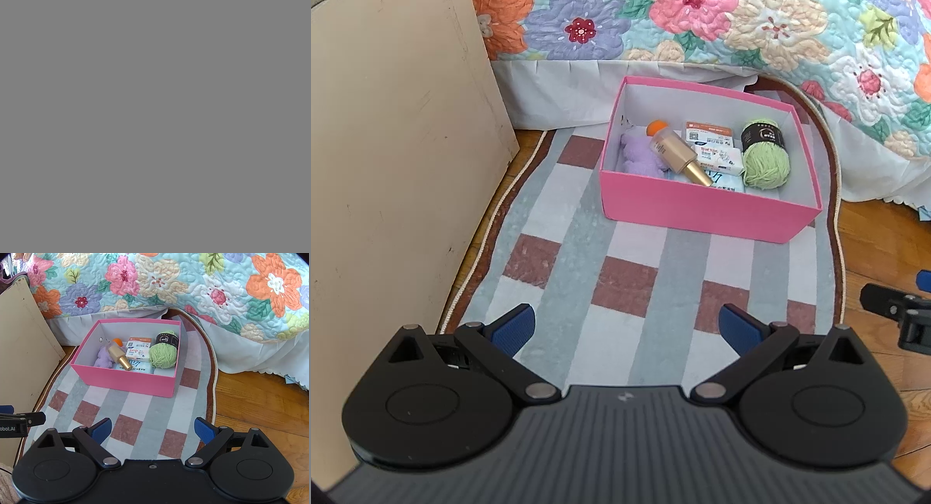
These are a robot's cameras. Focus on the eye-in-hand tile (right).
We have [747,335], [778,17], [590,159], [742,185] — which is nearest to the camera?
[747,335]

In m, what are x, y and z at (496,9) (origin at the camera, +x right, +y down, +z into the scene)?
(-0.184, -0.329, 0.284)

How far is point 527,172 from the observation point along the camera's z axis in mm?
450

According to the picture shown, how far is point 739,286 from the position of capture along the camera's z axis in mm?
370

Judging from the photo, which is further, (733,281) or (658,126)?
(658,126)

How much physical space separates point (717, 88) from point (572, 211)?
11.46 inches

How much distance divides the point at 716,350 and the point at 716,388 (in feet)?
1.002

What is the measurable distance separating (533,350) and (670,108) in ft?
1.366

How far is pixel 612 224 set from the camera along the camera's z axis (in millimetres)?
408

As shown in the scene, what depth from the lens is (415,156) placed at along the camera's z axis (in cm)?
24.6

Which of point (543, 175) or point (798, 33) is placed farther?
point (543, 175)

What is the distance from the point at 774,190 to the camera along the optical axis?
0.423m

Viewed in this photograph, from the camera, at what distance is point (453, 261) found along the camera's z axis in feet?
1.172

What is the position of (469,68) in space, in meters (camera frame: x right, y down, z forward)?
(-0.195, -0.216, 0.280)

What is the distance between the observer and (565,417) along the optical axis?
5.2 cm

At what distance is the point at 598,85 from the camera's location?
17.40 inches

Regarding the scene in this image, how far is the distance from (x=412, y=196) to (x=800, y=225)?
483mm

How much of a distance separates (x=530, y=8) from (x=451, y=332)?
470mm

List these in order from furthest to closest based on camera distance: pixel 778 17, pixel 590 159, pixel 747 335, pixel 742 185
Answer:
pixel 590 159, pixel 742 185, pixel 778 17, pixel 747 335

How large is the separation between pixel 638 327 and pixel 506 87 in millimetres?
430

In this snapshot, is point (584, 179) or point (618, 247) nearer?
point (618, 247)

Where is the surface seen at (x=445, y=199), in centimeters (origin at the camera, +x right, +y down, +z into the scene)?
(-22.6, -5.2, 31.5)

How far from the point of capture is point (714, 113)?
0.430 meters
